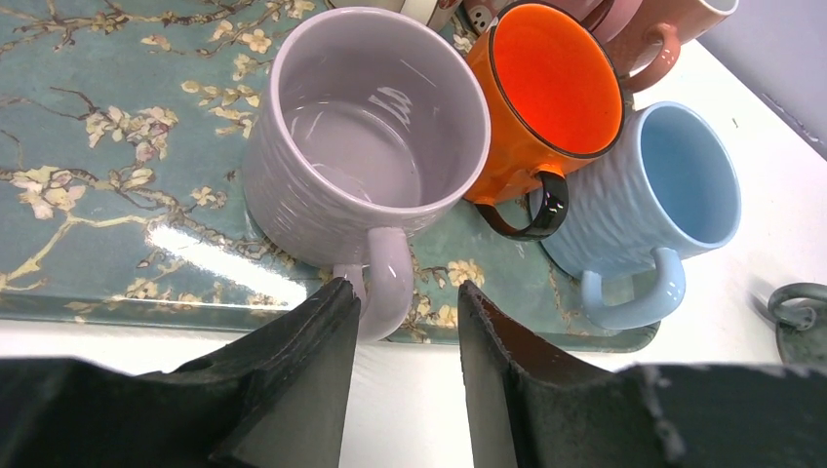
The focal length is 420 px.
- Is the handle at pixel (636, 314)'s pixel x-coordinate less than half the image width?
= no
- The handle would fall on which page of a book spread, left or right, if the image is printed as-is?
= right
